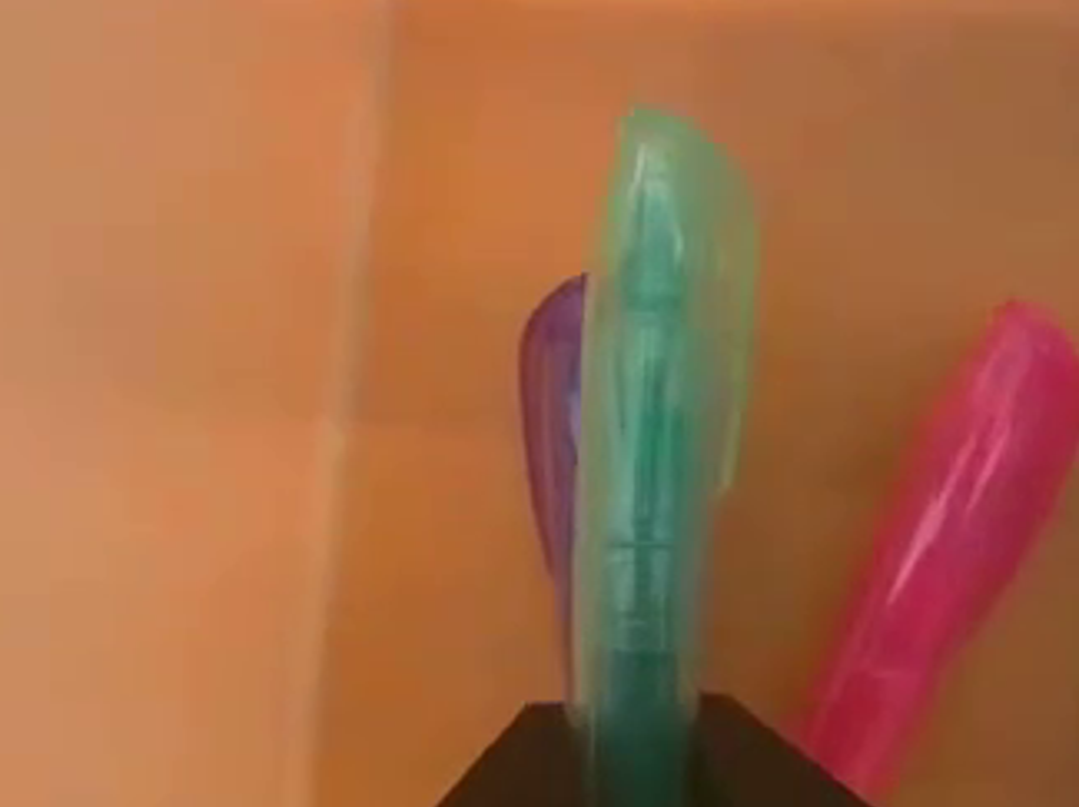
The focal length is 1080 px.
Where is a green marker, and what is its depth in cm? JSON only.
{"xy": [655, 459], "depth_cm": 9.6}
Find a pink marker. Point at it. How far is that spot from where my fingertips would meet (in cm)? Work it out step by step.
Where the fingertips would meet: pixel (622, 746), depth ≈ 10.9 cm
Pink marker: pixel (1004, 426), depth ≈ 11.0 cm
Ahead = object depth − fingertip depth = 11.0 − 10.9 = 0.1 cm
Right of the fingertips ≈ 3.9 cm
Down from the fingertips ≈ -3.2 cm
Distance = √(ahead² + right² + down²) = √(0.1² + 3.9² + (-3.2)²) = 5.0 cm
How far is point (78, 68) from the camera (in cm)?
14.2
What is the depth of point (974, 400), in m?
0.111
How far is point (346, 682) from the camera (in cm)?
14.3
